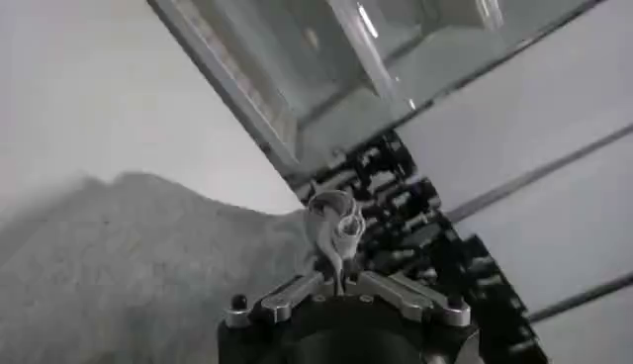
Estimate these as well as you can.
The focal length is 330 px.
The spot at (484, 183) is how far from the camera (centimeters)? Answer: 188.3cm
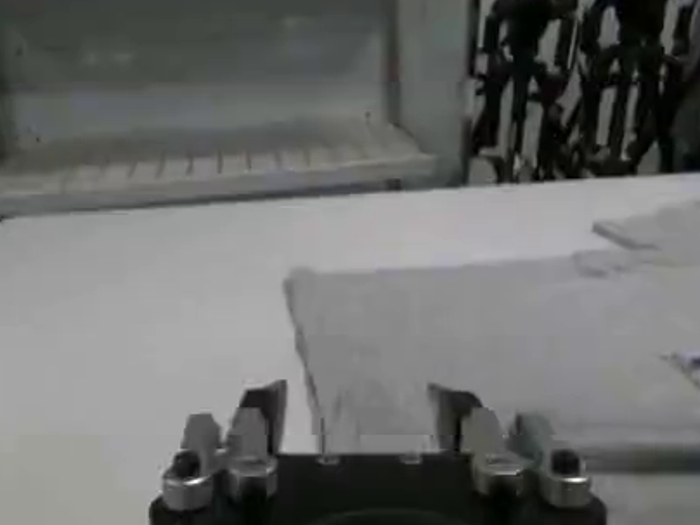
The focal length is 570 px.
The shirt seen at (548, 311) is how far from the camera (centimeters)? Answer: 49.7cm
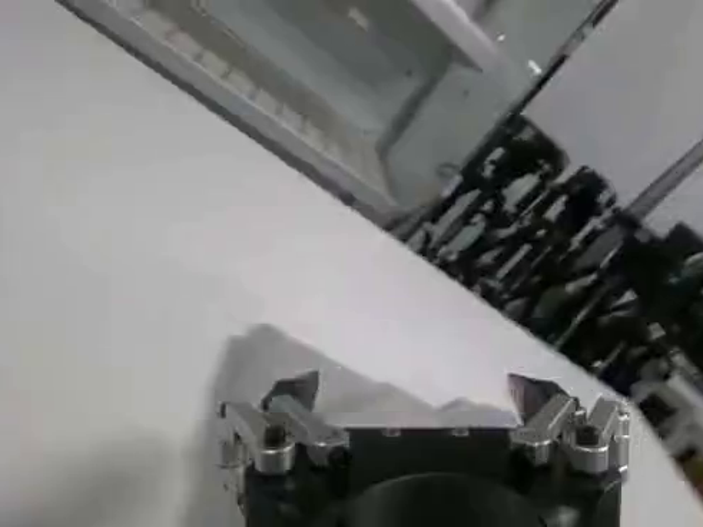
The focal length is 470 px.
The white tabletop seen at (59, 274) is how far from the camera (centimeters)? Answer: 28.2cm
